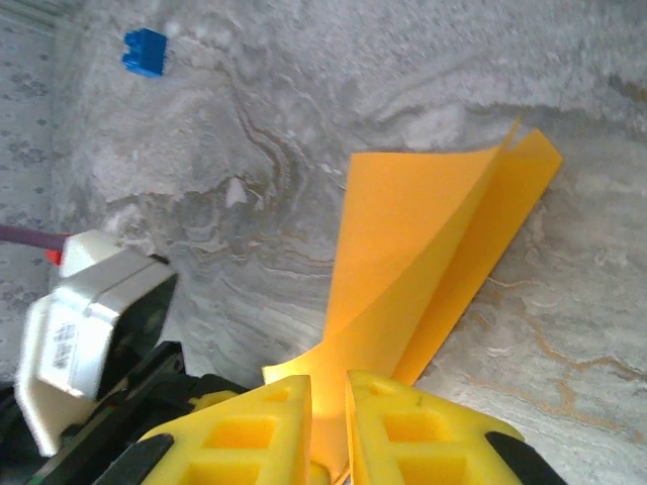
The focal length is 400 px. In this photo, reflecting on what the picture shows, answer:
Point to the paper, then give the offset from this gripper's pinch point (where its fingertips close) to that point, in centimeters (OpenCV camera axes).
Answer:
[425,232], offset (3.6, -3.9, 5.3)

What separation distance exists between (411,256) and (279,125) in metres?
0.109

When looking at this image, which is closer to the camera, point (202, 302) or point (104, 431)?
point (104, 431)

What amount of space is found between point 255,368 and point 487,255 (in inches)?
5.70

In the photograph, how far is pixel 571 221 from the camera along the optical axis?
11.4 centimetres

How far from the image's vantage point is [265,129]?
0.221 metres

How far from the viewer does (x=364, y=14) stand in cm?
17.3

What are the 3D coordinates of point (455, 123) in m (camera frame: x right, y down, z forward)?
(0.047, -0.043, 0.141)

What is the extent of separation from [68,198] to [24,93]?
0.762ft

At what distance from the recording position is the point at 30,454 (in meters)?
0.156

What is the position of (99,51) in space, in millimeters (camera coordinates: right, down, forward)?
(-267, -228, 463)

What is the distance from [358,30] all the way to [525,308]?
13.6 cm

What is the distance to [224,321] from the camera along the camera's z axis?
24.3 centimetres

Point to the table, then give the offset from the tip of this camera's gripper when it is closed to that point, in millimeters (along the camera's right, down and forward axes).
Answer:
(304, 152), offset (-11, -81, 104)

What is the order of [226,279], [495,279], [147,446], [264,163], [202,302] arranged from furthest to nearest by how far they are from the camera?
1. [202,302]
2. [226,279]
3. [264,163]
4. [495,279]
5. [147,446]

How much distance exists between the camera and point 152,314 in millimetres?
149

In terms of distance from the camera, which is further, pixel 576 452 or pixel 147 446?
pixel 576 452

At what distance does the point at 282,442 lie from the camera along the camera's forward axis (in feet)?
0.204

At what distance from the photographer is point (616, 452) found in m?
0.105
